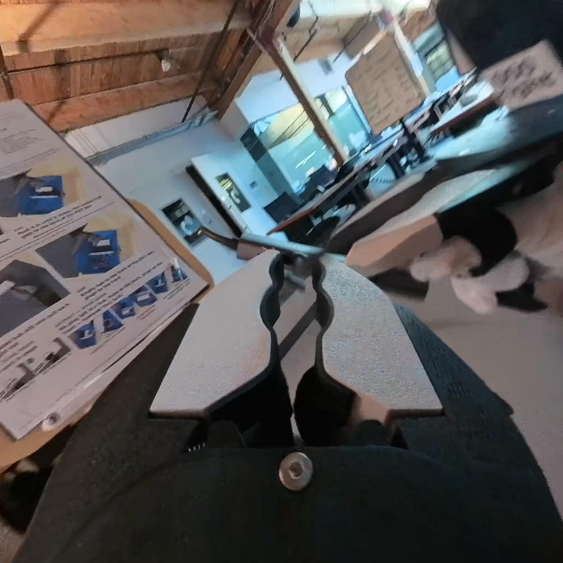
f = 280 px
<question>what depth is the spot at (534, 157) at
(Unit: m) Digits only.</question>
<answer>0.117</answer>
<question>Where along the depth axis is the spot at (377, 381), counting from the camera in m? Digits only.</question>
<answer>0.068</answer>
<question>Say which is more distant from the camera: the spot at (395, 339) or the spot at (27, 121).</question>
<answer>spot at (27, 121)</answer>
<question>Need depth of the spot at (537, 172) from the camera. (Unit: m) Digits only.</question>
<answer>0.115</answer>
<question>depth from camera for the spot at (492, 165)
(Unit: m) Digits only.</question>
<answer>0.134</answer>
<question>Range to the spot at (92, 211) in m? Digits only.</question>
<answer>0.456</answer>
